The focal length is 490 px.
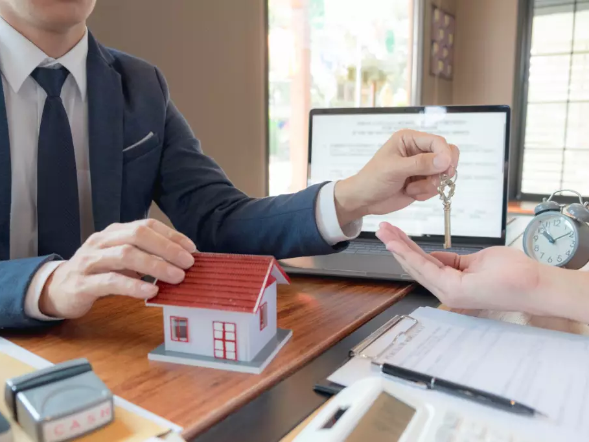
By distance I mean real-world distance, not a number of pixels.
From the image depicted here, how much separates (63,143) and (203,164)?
12.3 inches

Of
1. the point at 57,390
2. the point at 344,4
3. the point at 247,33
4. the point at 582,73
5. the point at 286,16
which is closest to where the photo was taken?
the point at 57,390

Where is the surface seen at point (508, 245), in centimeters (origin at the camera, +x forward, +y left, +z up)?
(123, -53, -6)

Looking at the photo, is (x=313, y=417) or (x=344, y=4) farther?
(x=344, y=4)

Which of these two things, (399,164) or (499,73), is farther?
(499,73)

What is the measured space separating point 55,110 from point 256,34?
131 cm

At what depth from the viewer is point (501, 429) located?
1.34 feet

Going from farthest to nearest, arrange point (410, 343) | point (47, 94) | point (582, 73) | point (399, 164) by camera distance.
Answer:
point (582, 73), point (47, 94), point (399, 164), point (410, 343)

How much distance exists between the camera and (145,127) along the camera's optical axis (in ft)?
3.34

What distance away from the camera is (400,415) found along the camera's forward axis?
1.32 ft

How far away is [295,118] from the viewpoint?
2.36 meters

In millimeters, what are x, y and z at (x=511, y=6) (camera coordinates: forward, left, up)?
(3952, -1734, 1716)

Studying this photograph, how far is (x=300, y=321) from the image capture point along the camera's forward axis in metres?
0.67

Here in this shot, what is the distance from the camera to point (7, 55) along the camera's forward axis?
2.81ft

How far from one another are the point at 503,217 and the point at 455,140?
21 cm

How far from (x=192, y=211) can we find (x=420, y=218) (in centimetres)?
53

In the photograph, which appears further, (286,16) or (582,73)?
(582,73)

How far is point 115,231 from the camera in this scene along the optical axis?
612mm

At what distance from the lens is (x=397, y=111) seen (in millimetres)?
1196

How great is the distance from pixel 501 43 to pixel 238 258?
416cm

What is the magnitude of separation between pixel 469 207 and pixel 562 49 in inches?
138

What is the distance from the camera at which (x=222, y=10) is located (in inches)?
71.1

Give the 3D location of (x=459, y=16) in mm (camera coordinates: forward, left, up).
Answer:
(4224, -1407, 1749)
